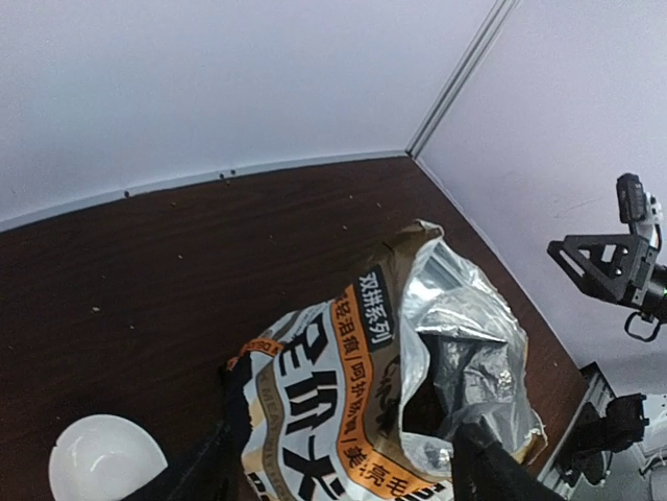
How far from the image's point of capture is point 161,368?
1.164 feet

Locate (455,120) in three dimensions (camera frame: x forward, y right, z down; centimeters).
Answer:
(78.7, 28.0, -34.7)

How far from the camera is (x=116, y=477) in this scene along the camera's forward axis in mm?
254

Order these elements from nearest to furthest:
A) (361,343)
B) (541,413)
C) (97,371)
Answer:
(361,343)
(97,371)
(541,413)

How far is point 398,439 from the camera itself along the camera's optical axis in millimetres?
142

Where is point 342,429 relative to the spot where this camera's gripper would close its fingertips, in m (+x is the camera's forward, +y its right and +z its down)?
(0.072, -0.001, 0.032)

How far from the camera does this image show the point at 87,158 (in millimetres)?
405

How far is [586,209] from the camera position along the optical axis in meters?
0.603

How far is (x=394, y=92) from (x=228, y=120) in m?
0.361

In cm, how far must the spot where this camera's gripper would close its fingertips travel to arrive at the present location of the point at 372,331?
9.5

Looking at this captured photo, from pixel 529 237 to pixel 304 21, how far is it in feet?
2.100

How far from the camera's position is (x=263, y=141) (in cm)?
60.1

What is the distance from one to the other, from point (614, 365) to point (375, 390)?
78.4 centimetres

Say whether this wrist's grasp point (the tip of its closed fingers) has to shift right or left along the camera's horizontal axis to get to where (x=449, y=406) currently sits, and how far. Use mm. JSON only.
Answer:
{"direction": "right", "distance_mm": 82}

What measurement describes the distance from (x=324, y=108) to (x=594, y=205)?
0.578 m

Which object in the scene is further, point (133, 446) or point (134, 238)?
point (134, 238)

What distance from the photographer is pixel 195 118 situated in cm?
47.7

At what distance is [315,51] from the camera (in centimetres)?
49.7

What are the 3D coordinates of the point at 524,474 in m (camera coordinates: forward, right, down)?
(0.061, 0.041, 0.047)

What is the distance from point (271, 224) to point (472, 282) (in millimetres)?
381

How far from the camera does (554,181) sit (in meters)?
0.642

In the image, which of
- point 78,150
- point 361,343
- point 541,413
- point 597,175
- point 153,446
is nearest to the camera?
point 361,343

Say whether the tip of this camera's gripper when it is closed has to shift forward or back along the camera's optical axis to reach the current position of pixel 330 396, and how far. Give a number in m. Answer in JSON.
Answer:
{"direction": "forward", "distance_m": 0.091}

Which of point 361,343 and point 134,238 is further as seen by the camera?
point 134,238

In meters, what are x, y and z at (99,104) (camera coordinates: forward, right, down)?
(0.359, -0.324, -0.209)

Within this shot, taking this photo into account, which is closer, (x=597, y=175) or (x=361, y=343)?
(x=361, y=343)

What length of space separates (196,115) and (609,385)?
101.6cm
